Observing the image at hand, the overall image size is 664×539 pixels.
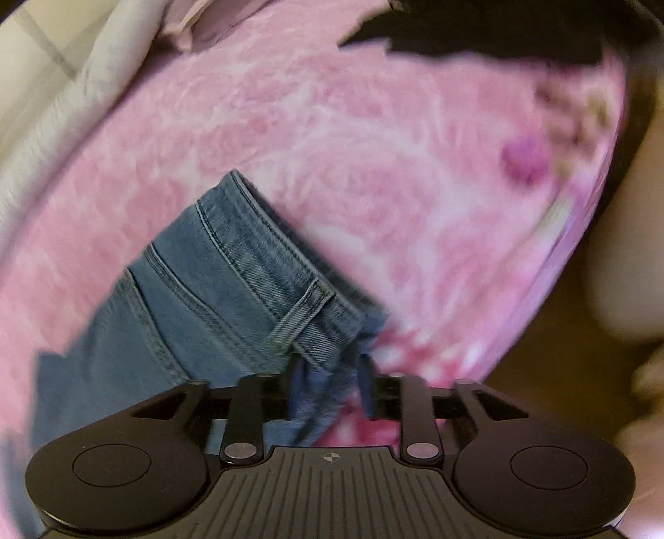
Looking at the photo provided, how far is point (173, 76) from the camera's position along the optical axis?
464 mm

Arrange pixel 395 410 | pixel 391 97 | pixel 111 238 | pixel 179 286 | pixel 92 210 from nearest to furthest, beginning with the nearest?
1. pixel 395 410
2. pixel 179 286
3. pixel 391 97
4. pixel 111 238
5. pixel 92 210

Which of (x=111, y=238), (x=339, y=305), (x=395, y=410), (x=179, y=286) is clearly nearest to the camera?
(x=395, y=410)

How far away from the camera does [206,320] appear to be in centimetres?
19.2

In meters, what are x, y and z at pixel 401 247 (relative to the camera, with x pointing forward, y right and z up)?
(0.225, 0.052, 0.034)

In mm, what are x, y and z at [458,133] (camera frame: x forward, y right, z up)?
(248, 119, 150)

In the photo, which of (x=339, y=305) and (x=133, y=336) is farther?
(x=133, y=336)

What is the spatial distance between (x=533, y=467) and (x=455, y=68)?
404mm

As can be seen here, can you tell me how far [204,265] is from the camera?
0.657ft

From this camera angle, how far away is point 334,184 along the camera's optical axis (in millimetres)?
258

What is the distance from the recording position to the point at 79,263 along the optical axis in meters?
0.33

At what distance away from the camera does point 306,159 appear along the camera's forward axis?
0.28m

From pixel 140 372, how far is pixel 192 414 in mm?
166

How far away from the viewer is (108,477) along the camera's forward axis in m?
0.04

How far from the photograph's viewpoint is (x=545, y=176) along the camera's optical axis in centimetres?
21.5

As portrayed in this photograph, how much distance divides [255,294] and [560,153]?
11.75 inches

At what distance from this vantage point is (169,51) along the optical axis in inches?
21.32

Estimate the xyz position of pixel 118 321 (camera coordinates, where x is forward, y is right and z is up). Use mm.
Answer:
(209, -168, -21)

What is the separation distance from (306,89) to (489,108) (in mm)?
218

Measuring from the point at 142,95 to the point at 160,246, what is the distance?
53.0 cm

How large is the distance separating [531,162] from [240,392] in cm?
28.5

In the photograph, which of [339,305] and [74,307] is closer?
[339,305]

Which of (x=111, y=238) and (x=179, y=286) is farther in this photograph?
(x=111, y=238)
